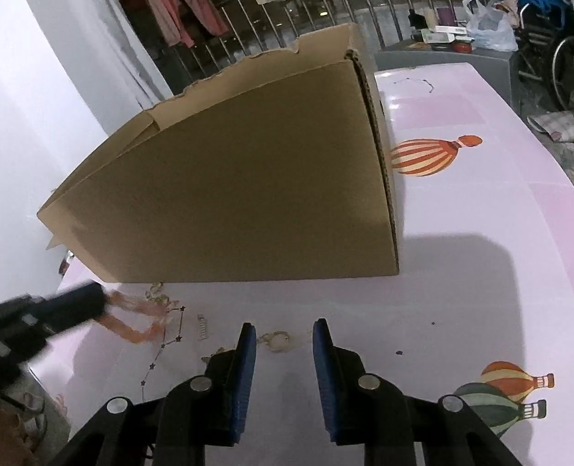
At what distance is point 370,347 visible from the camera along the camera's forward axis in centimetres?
12.1

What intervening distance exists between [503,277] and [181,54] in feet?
8.799

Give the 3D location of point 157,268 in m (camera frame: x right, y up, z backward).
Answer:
(-0.100, -0.026, -0.201)

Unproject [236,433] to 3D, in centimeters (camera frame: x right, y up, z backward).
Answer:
(-1.3, -5.3, -6.0)

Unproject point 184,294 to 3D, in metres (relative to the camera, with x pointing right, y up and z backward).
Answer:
(-0.077, -0.045, -0.198)

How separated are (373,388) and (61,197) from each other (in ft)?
0.745

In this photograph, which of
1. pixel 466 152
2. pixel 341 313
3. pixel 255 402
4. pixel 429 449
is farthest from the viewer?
pixel 466 152

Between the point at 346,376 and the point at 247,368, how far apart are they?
0.109 ft

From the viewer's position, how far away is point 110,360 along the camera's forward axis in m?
0.177

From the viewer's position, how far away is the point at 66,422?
0.466ft

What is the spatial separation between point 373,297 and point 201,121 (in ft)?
0.384

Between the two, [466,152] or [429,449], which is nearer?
[429,449]

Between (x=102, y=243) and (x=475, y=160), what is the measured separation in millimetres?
311

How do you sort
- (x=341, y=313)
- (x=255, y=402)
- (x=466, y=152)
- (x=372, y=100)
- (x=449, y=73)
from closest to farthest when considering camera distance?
(x=372, y=100), (x=255, y=402), (x=341, y=313), (x=466, y=152), (x=449, y=73)

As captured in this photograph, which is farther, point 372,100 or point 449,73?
point 449,73

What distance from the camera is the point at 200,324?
17.1cm

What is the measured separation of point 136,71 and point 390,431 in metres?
1.565

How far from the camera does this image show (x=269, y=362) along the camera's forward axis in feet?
0.442

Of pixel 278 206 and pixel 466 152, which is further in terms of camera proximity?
pixel 466 152

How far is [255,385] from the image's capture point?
0.127 meters

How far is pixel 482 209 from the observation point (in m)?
0.151

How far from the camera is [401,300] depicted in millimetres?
133

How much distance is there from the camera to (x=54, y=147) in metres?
1.168
